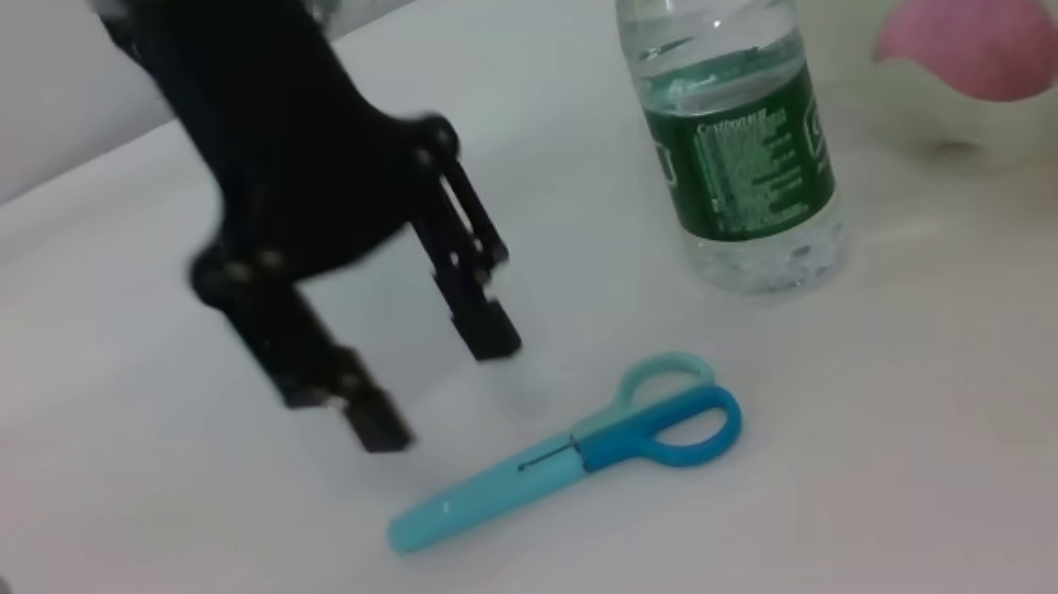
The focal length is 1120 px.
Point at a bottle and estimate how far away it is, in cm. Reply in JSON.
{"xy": [708, 17], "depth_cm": 37.3}
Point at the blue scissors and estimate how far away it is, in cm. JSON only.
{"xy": [621, 432], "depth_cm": 37.6}
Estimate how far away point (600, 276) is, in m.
0.47
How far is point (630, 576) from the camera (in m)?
0.33
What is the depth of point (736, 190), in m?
0.40
